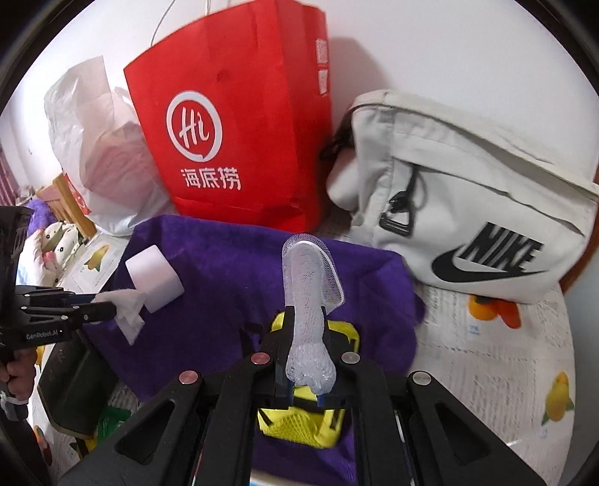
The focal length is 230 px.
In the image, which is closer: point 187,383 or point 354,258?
point 187,383

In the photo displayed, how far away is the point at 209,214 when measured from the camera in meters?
0.286

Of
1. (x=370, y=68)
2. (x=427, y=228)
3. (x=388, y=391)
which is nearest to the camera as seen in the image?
(x=388, y=391)

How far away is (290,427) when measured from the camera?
0.124 m

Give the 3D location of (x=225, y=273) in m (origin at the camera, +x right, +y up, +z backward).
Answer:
(-0.090, -0.022, -0.251)

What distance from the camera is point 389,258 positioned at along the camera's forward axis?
0.203 m

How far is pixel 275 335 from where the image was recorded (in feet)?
0.308

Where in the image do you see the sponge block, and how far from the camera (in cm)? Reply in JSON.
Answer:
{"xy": [153, 279], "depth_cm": 20.6}

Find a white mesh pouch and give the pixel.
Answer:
(306,283)

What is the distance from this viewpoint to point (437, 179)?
15.7cm

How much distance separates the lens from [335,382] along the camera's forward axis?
2.64 inches

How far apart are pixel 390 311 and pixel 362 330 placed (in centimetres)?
2.7

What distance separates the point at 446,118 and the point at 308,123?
0.411ft

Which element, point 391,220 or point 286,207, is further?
point 286,207

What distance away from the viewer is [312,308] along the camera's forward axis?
9.9 cm

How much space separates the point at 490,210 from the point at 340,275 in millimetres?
156

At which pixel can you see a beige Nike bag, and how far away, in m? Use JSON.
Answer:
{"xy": [468, 223], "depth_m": 0.156}

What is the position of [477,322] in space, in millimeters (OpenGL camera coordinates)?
(183, -72, -186)

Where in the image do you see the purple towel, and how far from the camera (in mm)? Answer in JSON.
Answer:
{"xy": [224, 269], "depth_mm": 255}

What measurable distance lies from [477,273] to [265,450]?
0.237m

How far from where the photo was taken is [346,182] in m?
0.224
